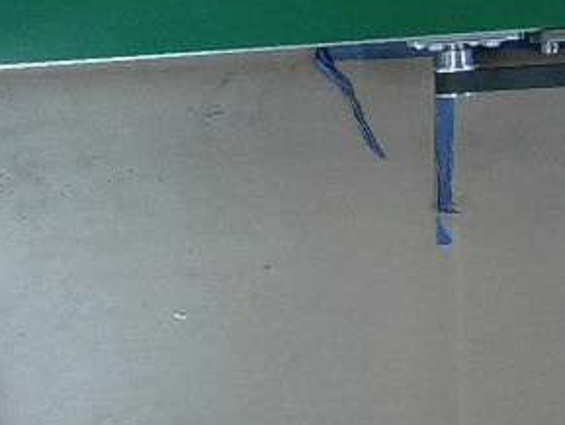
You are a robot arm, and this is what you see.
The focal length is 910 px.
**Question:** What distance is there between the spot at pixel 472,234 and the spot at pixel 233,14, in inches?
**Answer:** 6.8

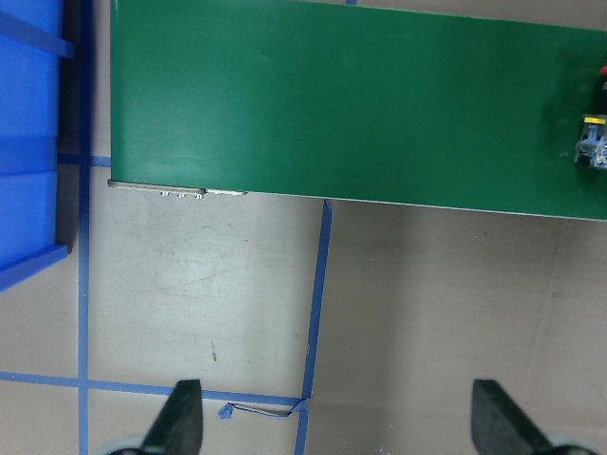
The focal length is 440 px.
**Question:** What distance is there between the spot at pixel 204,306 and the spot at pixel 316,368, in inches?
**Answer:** 5.4

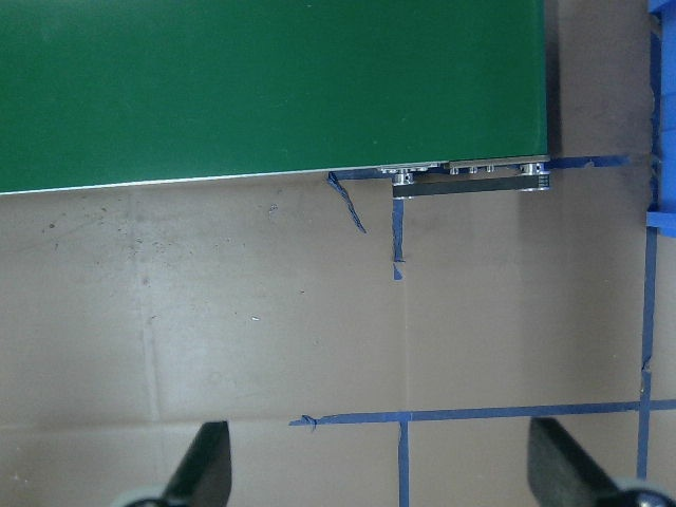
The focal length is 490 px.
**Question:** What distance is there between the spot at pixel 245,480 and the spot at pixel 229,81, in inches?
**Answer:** 15.0

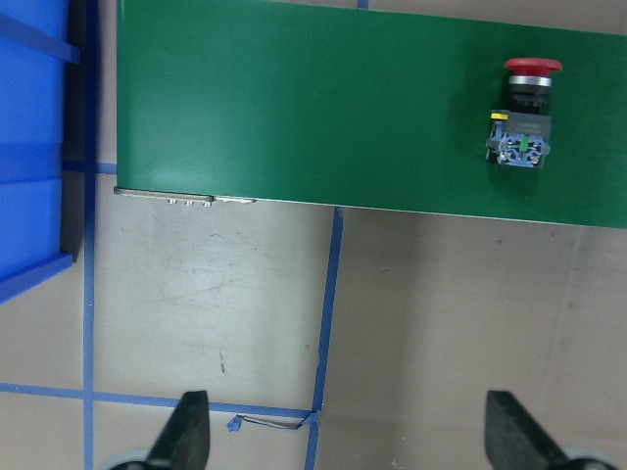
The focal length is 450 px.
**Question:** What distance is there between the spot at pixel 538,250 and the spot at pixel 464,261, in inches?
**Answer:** 2.9

